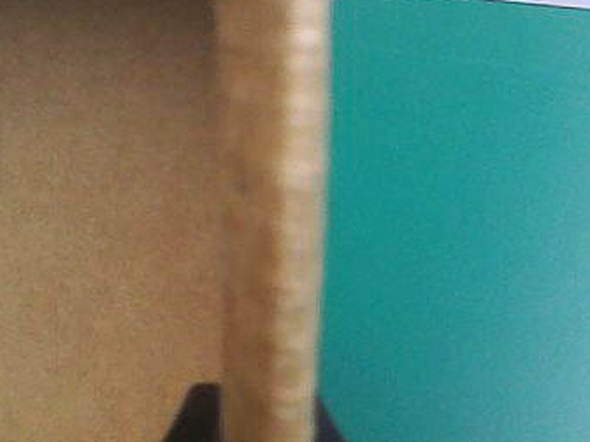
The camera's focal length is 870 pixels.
How far away does the teal-green cover at (561,278) sit from the point where this was shot?
=> 44.5 centimeters or so.
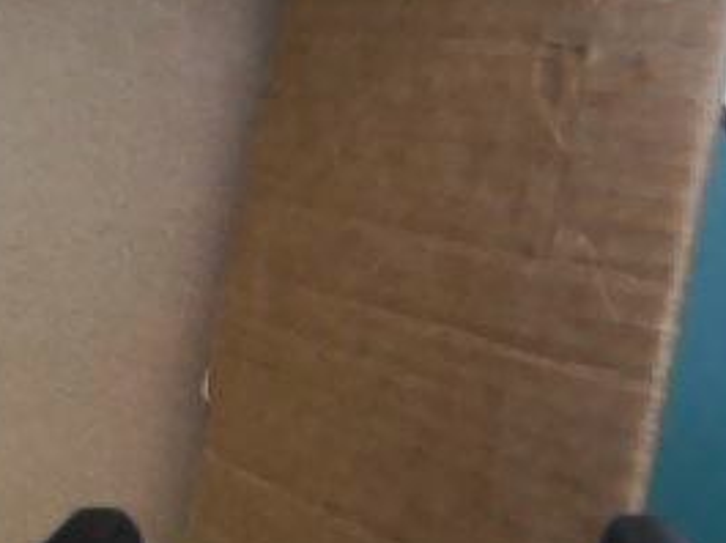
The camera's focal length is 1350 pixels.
How far away does the surface at (719,407) sit from the point where this was shot?
=> 32.4 centimeters or so.
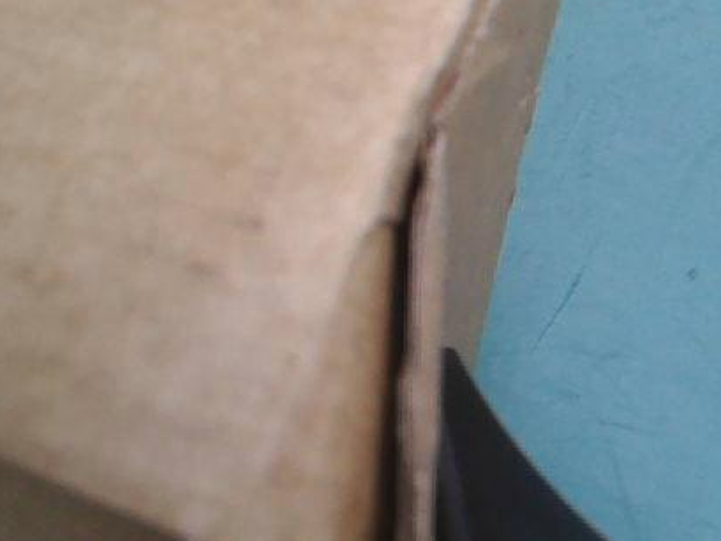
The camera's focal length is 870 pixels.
How far away does the surface at (654,13) sit from the point where this was shot?
=> 30.2 centimeters or so.
